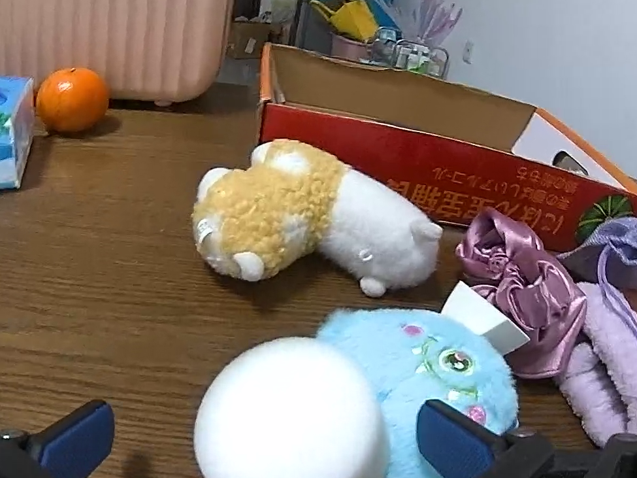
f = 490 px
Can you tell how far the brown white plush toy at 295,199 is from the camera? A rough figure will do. 24 centimeters
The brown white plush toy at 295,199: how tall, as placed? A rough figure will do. 6 centimeters
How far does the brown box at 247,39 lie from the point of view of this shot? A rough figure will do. 379 centimeters
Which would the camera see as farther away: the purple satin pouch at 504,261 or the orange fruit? the orange fruit
